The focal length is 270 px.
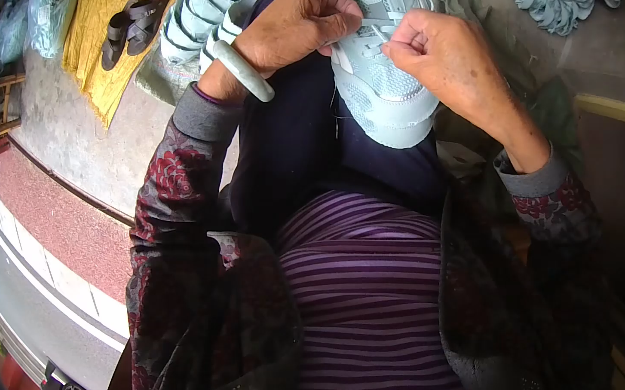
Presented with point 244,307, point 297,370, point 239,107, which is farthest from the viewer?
point 239,107

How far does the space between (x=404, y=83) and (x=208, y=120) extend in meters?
0.19

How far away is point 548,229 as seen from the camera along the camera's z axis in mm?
199

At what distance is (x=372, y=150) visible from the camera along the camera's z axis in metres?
0.32

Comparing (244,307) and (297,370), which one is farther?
(244,307)

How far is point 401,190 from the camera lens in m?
0.32

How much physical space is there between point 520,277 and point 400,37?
10.37 inches

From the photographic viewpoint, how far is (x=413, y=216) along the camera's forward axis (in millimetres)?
307

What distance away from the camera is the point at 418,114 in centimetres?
25.3

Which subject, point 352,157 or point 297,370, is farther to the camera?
point 352,157

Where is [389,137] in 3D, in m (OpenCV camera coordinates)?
(0.089, -0.068, 0.295)

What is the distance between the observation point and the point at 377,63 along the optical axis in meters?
0.24

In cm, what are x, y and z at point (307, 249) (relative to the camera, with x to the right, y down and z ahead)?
(-0.6, 5.5, 26.3)

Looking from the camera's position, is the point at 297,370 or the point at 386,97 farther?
the point at 386,97

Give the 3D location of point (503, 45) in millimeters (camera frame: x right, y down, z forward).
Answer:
(586, -492, 580)

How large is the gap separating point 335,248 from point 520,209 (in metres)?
0.21

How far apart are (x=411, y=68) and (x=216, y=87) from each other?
0.16 meters

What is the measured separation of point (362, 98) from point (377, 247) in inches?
6.33

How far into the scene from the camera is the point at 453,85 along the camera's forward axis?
16.9 cm

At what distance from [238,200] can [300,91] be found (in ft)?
0.54

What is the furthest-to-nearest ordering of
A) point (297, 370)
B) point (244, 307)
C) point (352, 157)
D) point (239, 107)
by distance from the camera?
point (352, 157)
point (239, 107)
point (244, 307)
point (297, 370)

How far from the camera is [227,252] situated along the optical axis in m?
0.38

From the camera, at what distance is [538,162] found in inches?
6.44
